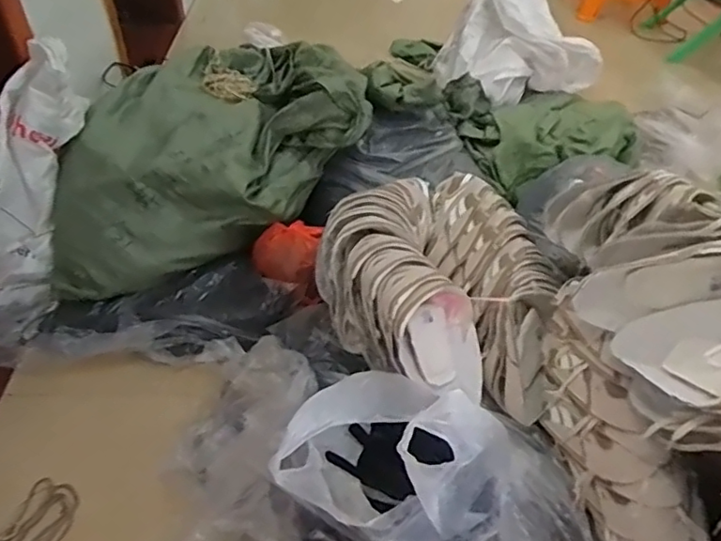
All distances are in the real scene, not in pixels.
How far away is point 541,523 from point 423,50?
6.266 feet

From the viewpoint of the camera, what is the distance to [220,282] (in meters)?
1.28

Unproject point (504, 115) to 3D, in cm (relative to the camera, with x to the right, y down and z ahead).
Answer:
(43.3, -46.9, 174.7)

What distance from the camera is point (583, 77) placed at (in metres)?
1.98

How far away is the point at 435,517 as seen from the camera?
0.68 metres

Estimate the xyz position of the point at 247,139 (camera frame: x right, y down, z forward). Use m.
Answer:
(-0.255, -0.295, 1.266)

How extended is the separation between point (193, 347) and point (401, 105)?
80.5cm

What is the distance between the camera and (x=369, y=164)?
143.3 centimetres

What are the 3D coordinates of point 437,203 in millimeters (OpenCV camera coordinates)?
(152, -133, 1135)

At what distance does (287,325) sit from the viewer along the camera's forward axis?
1138 mm

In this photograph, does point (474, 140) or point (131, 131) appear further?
point (474, 140)

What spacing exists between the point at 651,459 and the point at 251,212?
0.87 metres

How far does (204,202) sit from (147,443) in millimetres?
505

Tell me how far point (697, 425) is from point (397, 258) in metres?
0.47

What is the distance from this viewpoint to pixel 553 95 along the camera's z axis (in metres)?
1.95

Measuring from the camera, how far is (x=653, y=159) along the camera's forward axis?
182.7cm

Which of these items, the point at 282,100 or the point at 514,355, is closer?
the point at 514,355

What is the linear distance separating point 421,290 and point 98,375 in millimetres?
706

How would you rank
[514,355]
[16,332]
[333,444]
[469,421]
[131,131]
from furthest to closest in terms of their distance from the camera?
[131,131] > [16,332] > [514,355] > [333,444] > [469,421]

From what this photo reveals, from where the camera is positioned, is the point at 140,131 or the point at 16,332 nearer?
the point at 16,332

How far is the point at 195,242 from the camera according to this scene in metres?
1.29

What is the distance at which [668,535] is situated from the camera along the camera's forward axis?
2.574 feet

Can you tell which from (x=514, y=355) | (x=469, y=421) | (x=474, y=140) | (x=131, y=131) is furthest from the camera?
(x=474, y=140)
